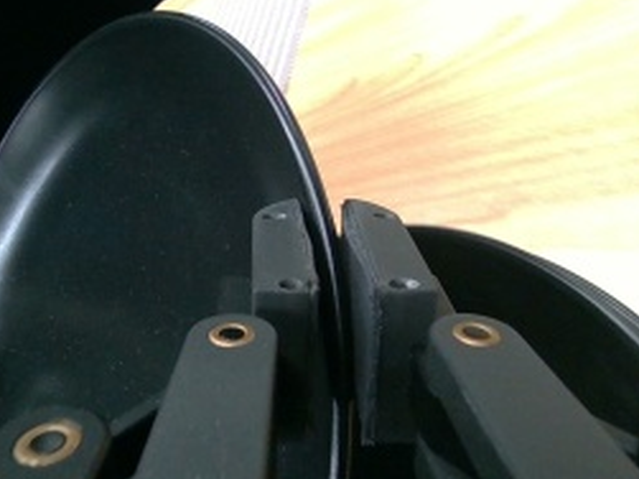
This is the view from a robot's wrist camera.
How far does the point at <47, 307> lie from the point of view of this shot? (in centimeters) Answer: Maybe 19.7 cm.
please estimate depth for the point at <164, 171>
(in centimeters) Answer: That's 17.3 cm.
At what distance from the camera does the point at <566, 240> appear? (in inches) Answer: Maybe 7.4 in.
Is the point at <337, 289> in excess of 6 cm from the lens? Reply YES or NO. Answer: YES
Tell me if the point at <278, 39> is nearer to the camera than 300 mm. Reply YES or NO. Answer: NO
